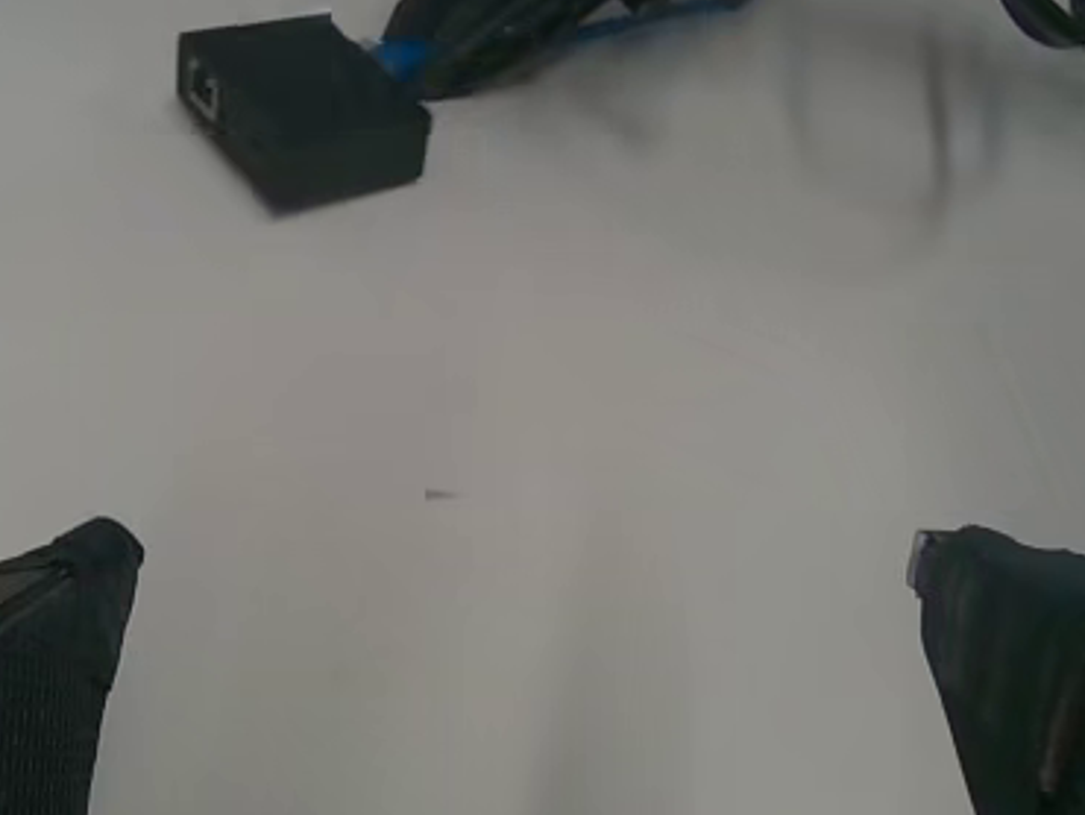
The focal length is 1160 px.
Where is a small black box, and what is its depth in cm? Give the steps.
Position in the image: (291, 98)
Endpoints: (203, 126), (413, 98)
Apparent span = √((413 − 203)² + (126 − 98)²) = 212 px
Real span ≈ 5.2 cm
Depth = focal length × real span ÷ apparent span = 1160 × 5.2 ÷ 212 = 28.5 cm
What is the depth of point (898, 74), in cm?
35.5
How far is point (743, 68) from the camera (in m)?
0.346
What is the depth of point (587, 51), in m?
0.344
